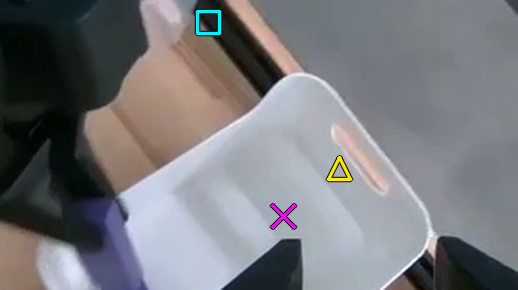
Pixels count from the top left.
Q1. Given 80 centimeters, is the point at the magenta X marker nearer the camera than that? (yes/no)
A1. yes

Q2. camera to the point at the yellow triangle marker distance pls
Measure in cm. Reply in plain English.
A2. The image puts the point at the yellow triangle marker at a depth of 38.7 centimeters.

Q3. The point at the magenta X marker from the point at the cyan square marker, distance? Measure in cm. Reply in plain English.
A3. In the real scene, the point at the magenta X marker and the point at the cyan square marker are separated by 16.3 centimeters, point to point.

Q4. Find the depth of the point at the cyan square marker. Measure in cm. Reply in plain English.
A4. The camera is separated from the point at the cyan square marker by 43.0 centimeters.

